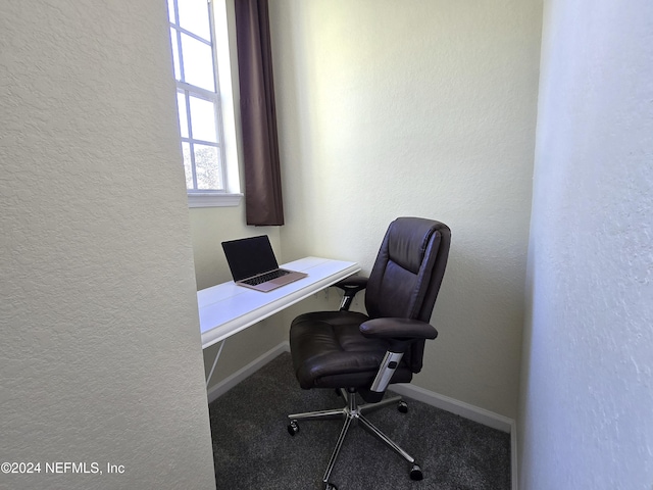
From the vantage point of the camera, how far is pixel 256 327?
2.10 m

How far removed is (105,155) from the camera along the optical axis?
21.9 inches

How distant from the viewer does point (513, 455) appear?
51.6 inches

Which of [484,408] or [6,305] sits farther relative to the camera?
[484,408]

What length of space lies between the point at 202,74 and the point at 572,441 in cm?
223

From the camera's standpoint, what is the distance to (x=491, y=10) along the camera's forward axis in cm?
131

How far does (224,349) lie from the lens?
1.87 meters

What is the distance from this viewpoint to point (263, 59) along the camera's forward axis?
6.03 feet

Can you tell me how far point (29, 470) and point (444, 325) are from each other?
165cm

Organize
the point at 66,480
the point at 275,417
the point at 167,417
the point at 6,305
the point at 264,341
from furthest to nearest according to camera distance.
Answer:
the point at 264,341
the point at 275,417
the point at 167,417
the point at 66,480
the point at 6,305

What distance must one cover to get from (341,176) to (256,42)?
960 millimetres

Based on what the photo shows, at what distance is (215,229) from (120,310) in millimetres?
1237

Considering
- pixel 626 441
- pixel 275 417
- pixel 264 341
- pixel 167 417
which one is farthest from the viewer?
pixel 264 341

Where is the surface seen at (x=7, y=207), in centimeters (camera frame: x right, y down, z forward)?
(-51, -6, 45)

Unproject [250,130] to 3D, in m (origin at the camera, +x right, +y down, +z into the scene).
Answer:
(-0.49, -0.74, 1.83)

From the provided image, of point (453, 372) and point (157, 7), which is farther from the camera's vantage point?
point (453, 372)

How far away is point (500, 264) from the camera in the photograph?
4.70ft

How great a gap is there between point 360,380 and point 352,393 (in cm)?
38

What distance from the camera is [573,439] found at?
41cm

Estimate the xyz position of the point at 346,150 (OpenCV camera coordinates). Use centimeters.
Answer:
(12, -59, 179)

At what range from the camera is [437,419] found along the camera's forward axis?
161cm

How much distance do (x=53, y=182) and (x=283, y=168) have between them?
163 centimetres

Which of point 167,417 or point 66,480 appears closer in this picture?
point 66,480
